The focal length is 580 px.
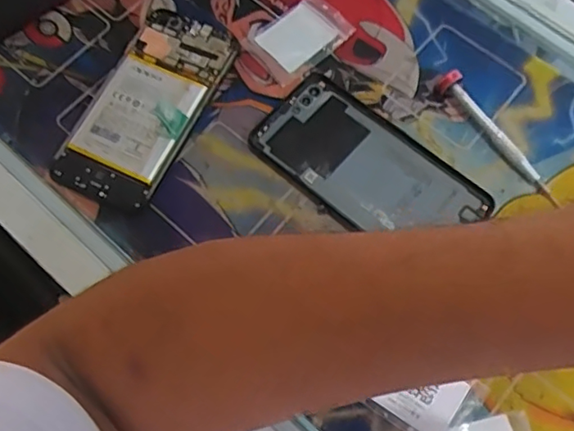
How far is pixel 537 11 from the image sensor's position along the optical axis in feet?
1.480

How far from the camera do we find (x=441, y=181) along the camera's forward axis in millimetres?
392

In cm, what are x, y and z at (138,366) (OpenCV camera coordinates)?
(-5.8, 5.9, 22.3)

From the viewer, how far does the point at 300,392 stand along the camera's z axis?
21.8cm

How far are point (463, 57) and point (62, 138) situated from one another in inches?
11.26

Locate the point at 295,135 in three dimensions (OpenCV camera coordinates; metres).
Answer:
(0.005, -0.054, 0.401)

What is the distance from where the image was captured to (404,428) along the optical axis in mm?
331

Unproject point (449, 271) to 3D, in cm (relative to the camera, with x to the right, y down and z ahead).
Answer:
(4.8, 1.7, 17.3)

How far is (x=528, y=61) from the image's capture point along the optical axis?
0.428m

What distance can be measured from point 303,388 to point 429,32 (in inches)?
12.28

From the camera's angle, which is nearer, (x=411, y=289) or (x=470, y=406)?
(x=411, y=289)

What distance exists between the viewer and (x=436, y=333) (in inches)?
7.28

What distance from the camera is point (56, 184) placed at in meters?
0.374

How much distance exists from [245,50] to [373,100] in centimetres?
9.9

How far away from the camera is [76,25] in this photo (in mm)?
424

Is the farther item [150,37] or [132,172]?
[150,37]

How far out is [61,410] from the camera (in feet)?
0.701

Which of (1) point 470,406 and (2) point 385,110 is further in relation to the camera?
(2) point 385,110

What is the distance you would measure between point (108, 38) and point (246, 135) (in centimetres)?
12.7

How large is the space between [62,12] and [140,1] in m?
0.057

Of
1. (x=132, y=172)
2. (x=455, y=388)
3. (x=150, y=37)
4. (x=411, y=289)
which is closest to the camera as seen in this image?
(x=411, y=289)

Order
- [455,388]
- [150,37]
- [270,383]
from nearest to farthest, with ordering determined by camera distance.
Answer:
[270,383]
[455,388]
[150,37]

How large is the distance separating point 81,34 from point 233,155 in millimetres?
147
